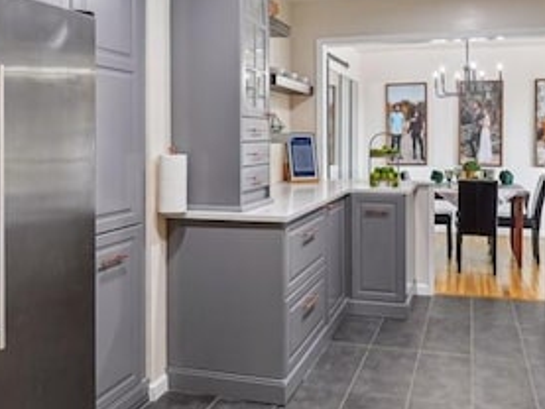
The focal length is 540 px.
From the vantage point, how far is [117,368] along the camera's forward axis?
2609mm

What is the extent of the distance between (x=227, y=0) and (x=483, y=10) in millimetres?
2386

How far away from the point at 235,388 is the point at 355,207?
1696mm

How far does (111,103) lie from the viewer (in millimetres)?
2428

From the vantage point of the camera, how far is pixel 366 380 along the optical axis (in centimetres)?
302

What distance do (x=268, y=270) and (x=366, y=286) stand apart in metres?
1.55

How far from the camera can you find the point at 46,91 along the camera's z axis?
189 centimetres

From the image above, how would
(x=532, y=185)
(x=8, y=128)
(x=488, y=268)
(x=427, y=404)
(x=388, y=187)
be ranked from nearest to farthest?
(x=8, y=128), (x=427, y=404), (x=388, y=187), (x=488, y=268), (x=532, y=185)

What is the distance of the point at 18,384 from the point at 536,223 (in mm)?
4925

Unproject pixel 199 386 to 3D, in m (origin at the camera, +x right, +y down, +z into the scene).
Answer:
(-0.35, 0.91, 2.94)

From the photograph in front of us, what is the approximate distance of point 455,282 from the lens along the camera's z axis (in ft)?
16.1

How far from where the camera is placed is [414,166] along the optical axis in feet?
23.8

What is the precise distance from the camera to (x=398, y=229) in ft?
13.1

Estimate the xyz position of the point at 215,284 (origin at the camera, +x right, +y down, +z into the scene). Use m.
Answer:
(-0.27, 0.39, 2.86)

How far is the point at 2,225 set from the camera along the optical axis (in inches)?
69.6

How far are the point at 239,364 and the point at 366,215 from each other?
1.63m

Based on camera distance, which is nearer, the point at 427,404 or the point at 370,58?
the point at 427,404

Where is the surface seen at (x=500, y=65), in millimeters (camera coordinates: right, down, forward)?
(2724, -1656, 6054)

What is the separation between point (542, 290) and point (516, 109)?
9.83 feet

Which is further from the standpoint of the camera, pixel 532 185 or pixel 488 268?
pixel 532 185

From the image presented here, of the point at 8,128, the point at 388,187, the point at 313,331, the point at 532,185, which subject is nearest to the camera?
the point at 8,128

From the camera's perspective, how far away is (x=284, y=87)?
3.97 m

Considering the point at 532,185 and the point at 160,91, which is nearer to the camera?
the point at 160,91
